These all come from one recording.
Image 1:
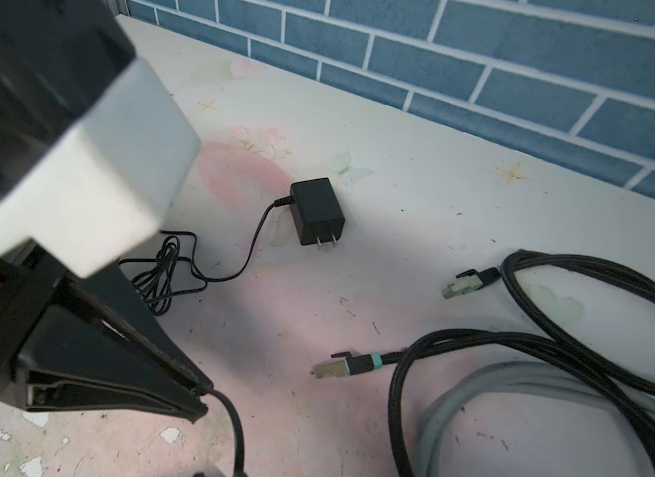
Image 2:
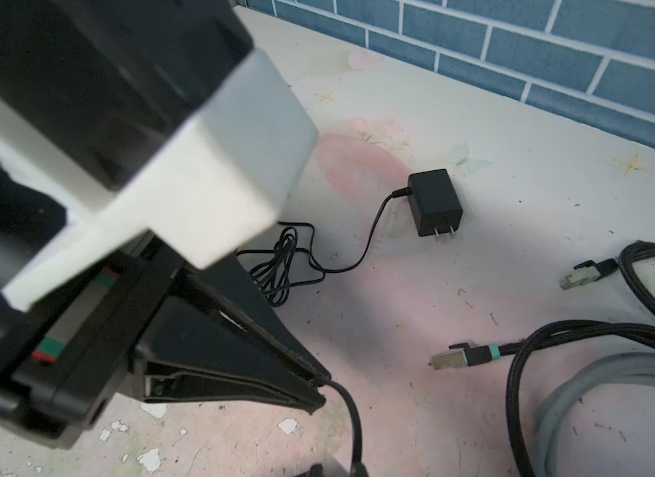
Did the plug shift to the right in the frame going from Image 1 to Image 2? yes
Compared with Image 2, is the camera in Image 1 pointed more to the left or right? right
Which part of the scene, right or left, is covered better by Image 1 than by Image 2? right
